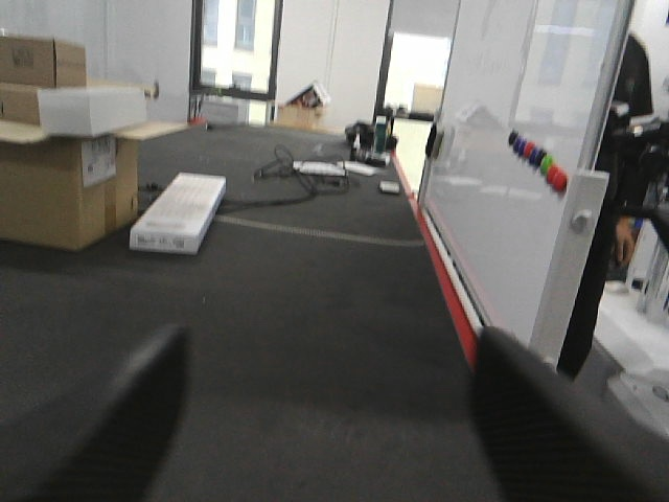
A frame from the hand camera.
At which pixel can you see the whiteboard, and how far away, in cm? Format: JSON
Answer:
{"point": [512, 167], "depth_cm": 87.7}
Can you tell how far point (366, 242) is from the camera (cm)? Format: JSON
Answer:
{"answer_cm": 135.6}
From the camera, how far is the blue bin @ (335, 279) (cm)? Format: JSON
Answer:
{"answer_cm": null}
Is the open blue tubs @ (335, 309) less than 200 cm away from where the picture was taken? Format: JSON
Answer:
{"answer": null}
what depth is point (554, 210) at
Give it in cm. Format: JSON
Answer:
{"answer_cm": 67.0}
